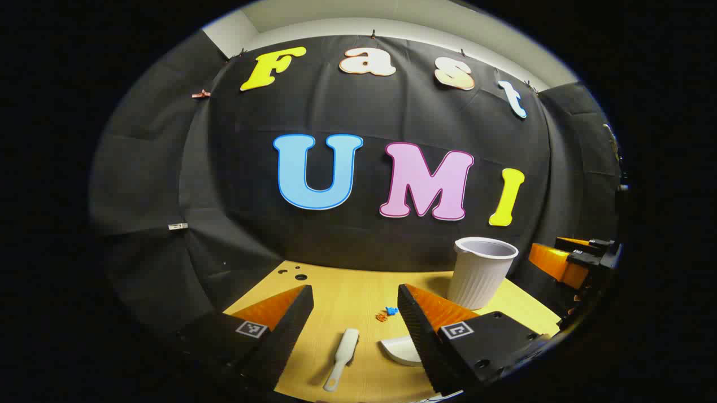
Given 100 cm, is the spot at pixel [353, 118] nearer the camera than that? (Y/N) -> Y
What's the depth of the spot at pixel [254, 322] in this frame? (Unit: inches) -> approximately 3.2 in
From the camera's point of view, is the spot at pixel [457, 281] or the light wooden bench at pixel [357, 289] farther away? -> the light wooden bench at pixel [357, 289]
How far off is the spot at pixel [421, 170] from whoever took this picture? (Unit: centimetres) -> approximately 62.1 cm
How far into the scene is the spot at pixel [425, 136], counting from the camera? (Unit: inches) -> approximately 23.5 in
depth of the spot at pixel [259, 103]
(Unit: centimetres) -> approximately 58.3 cm
